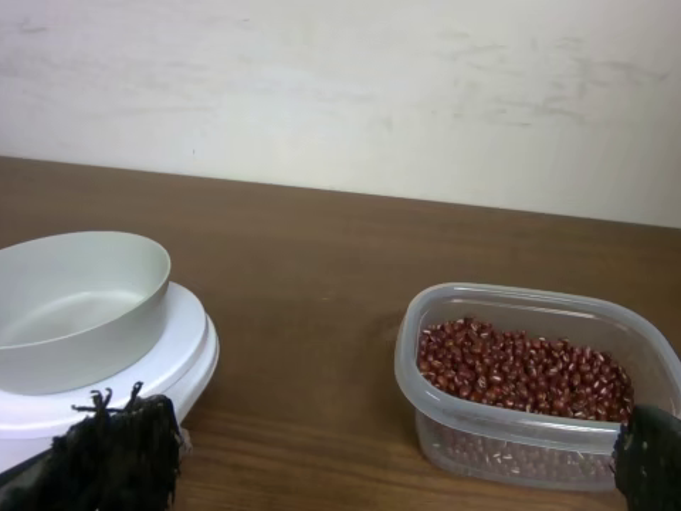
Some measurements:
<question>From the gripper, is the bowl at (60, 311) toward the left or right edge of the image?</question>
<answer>Left</answer>
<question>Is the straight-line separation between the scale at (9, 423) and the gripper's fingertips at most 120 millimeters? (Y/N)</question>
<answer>N</answer>
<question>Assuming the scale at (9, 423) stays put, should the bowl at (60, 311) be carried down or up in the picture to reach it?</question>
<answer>Down</answer>
